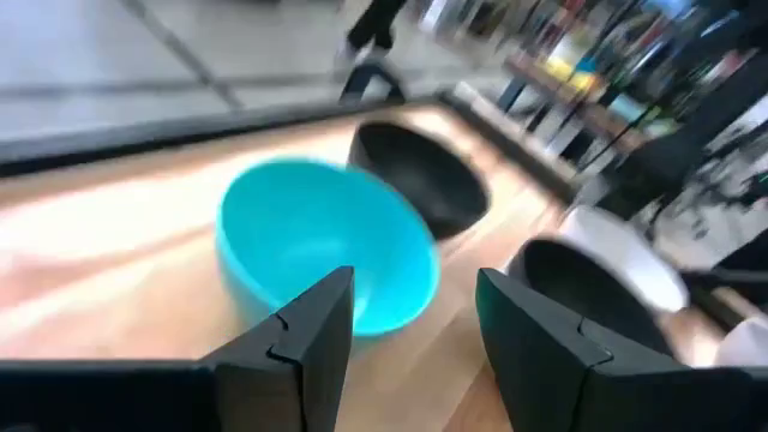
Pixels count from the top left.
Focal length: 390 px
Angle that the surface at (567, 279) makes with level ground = 76°
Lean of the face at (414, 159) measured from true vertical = 33°
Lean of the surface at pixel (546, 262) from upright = 17°
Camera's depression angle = 36°
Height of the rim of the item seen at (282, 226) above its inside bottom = 0.062 meters
